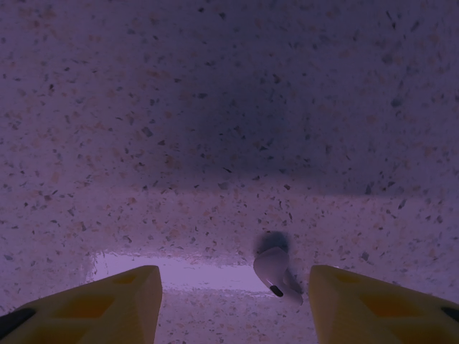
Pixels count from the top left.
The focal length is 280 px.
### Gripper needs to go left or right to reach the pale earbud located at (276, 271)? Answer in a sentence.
In this image, the pale earbud located at (276, 271) sits on the gripper's right.

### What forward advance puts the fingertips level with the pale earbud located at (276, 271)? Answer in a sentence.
Counting only the direction the gripper points, the pale earbud located at (276, 271) is ahead of the jaw tips by 23 millimeters.

